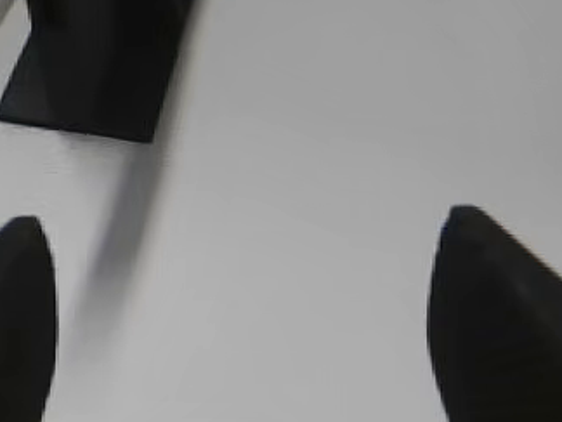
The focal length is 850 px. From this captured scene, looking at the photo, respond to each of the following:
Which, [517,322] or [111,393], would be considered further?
[111,393]

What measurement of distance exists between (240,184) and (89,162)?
0.237 feet

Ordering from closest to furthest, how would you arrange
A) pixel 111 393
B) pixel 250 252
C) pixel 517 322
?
pixel 517 322, pixel 111 393, pixel 250 252

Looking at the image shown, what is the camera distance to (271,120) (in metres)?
0.420

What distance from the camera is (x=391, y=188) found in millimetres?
406

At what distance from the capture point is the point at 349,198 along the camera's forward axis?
0.401m

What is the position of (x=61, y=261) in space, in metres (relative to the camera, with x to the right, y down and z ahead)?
(-0.096, 0.022, 0.374)

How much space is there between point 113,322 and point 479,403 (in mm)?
273

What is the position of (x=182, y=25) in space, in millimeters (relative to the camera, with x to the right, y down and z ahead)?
(-52, -99, 444)

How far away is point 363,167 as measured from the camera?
1.345ft

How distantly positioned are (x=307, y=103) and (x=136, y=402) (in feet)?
0.548

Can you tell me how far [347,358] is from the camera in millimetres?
363

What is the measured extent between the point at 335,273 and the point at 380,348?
0.037 metres

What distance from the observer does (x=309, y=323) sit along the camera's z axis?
1.209ft

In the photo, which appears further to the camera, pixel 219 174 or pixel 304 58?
pixel 304 58

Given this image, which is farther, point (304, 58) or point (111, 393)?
point (304, 58)

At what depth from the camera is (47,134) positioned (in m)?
0.407

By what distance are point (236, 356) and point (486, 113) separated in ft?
0.585

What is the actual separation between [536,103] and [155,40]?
19.9 cm

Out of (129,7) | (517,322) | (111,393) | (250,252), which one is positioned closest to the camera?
(517,322)

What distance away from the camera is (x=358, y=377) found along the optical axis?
0.359m

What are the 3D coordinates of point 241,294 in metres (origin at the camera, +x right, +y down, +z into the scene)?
(-0.017, 0.035, 0.373)

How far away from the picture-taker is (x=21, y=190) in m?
0.390
